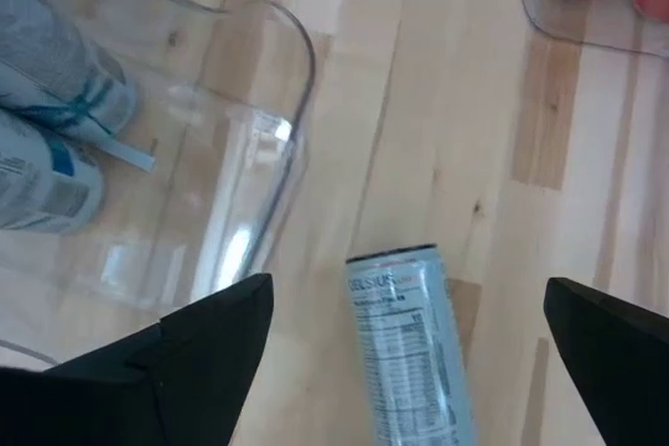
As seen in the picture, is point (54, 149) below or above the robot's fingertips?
Above
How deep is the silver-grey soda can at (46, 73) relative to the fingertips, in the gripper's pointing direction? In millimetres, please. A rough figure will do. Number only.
99
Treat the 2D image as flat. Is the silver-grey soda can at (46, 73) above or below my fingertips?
Above
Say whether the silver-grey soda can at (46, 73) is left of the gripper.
Yes
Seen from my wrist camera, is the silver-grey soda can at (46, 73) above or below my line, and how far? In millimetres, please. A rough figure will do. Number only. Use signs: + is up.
59
